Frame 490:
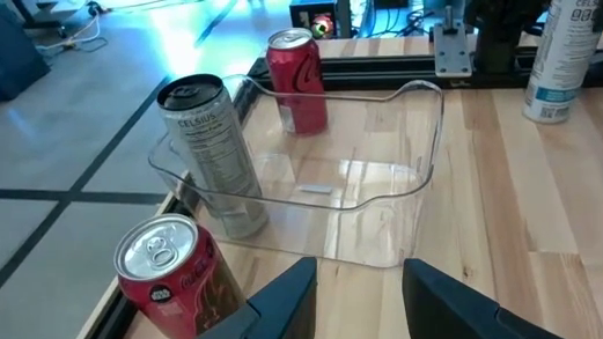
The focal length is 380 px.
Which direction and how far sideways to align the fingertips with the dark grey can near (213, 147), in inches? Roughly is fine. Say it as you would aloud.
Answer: Four inches left.
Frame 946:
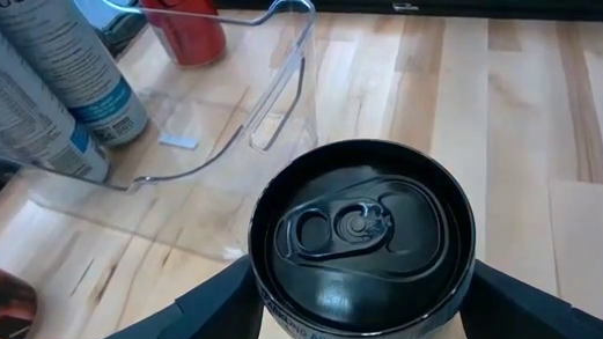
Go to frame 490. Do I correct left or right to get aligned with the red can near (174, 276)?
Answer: Left.
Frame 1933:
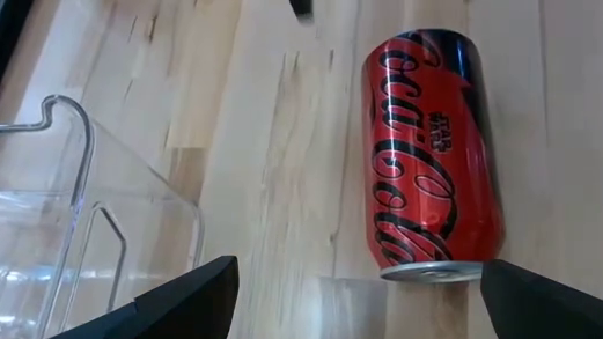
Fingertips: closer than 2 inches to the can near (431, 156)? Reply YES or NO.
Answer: NO.
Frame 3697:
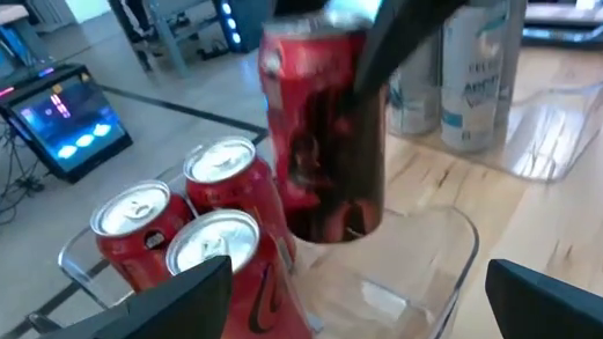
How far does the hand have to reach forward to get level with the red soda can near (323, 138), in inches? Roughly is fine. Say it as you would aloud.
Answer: Three inches.
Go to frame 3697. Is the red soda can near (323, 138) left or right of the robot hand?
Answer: Left.
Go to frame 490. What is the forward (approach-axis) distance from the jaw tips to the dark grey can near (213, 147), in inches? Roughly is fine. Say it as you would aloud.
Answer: Eight inches.
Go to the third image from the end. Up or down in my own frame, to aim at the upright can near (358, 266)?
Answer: Up.
